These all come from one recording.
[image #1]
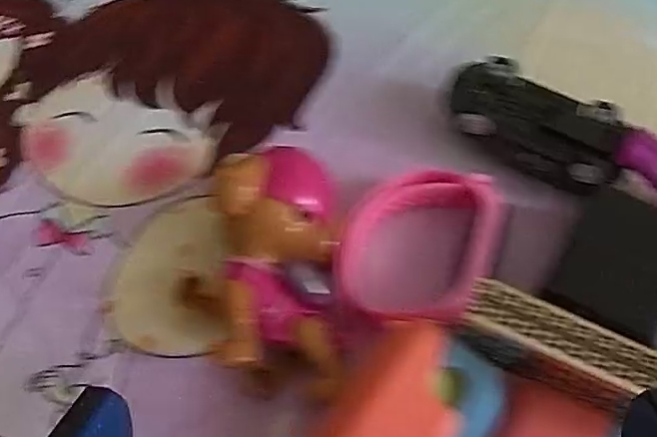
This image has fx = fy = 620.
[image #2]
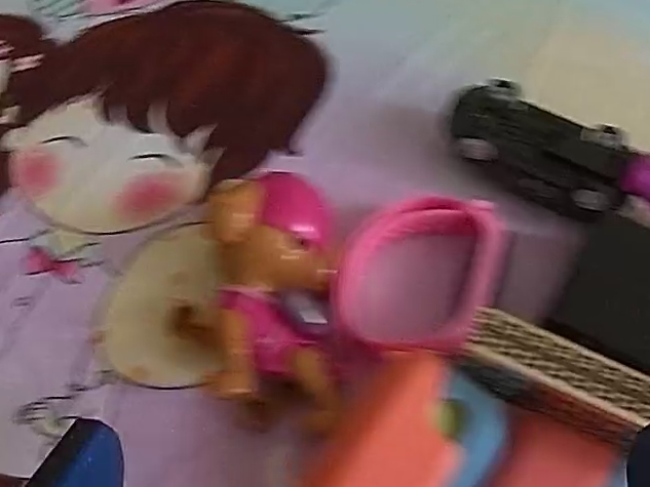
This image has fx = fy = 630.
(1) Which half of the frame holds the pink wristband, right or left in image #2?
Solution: right
